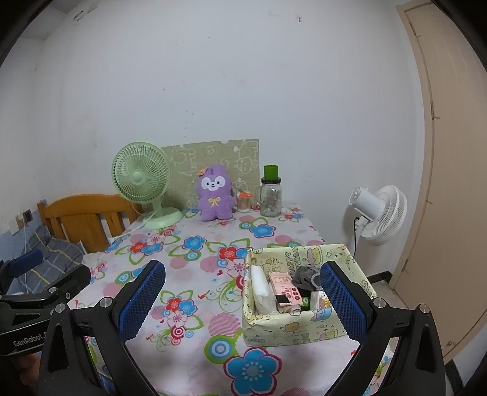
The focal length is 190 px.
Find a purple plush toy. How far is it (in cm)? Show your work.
Position in the image: (215, 204)
Endpoints: (198, 195), (230, 191)
Apparent span = sqrt((230 - 198)**2 + (195 - 191)**2) = 32 px
Actual span ~ 12.4 cm
Depth = focal length * actual span / apparent span = 190 * 12.4 / 32 = 73.6 cm
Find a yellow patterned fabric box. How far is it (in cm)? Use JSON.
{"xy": [279, 329], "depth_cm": 20.0}
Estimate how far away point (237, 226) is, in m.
0.64
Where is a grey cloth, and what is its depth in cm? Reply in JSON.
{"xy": [303, 275], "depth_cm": 28.7}
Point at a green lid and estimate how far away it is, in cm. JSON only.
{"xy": [269, 169], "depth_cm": 64.4}
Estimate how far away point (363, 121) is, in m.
0.69
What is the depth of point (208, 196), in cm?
68.4
